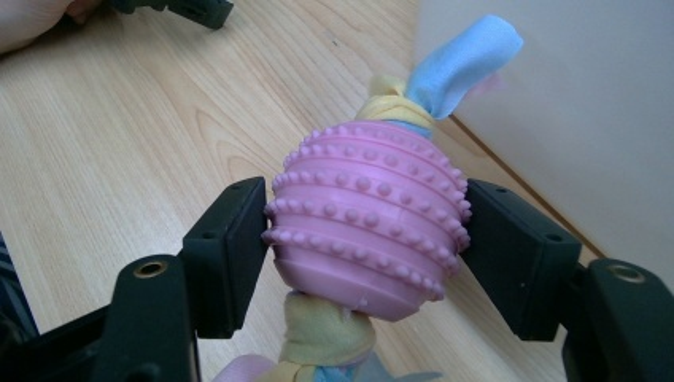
- the pink studded ball toy at (x=366, y=231) depth estimate: 3 in
- the spot at pixel (x=673, y=187) depth from viewpoint: 5 in
- sensor-to-spot at pixel (x=51, y=72) distance: 10 in
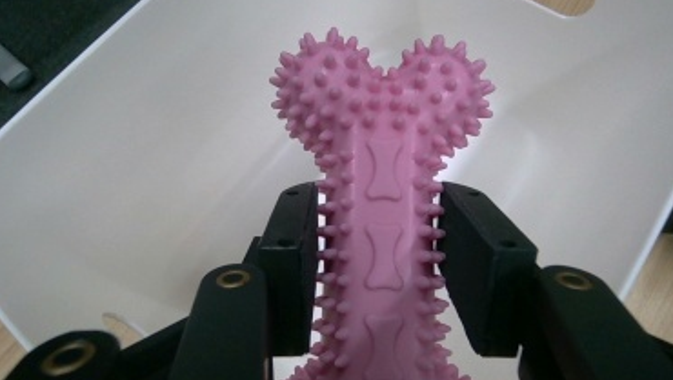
- the spot at pixel (x=64, y=24) depth estimate: 47 in
- the spot at pixel (x=672, y=62) depth from viewpoint: 7 in
- sensor-to-pink spiky bone toy at (x=379, y=200) distance: 3 in
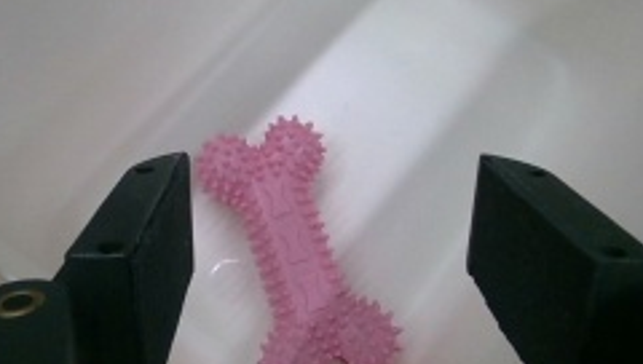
- the white bin at (x=41, y=33) depth estimate: 8 in
- the pink spiky rubber bone at (x=298, y=252) depth from viewpoint: 9 in
- sensor-to-spot at pixel (x=223, y=202) distance: 11 in
